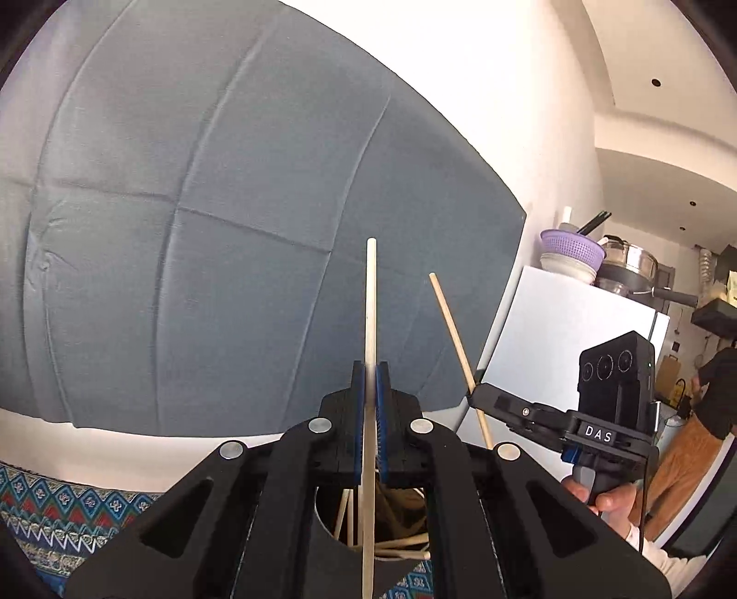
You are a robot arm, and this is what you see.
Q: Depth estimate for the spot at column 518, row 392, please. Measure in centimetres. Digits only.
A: 74.5
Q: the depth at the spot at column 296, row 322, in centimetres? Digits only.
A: 37.6
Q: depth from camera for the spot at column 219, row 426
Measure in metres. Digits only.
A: 0.346
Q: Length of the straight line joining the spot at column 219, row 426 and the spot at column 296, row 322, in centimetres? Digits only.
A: 19.9
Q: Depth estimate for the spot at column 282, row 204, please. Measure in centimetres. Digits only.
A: 31.4
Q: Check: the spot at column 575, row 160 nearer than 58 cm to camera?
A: no
